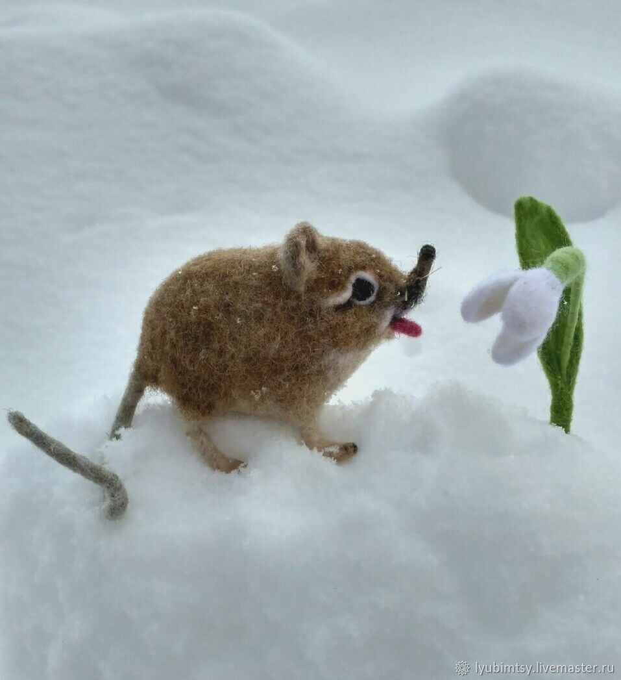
> Could you estimate how far the snowdrop flower seen at [516, 310] is from the camera (m)? Round it. Leave out the unit.
0.27
> How much distance lies between the felted animal figurine seen at [260, 341] and the green leaf seen at [570, 308], point to point (m)? Round it. Leave out the unit.
0.08
> Where along the depth axis is the green leaf seen at [570, 308], counting from the camera (m)? Round it. Leave out the unit.
0.31
> I'm checking: the felted animal figurine seen at [260, 341] further than 0.1 meters from the camera? Reply YES or NO.
YES
> From the camera, how far is point [437, 445] (m)? Round it. Leave out the unit.
0.30
> what is distance of point [597, 463] to the camera
Give it in m. Round it. Leave out the unit.
0.30
> distance camera point [505, 284]
Give it in m. Round it. Leave out the unit.
0.28
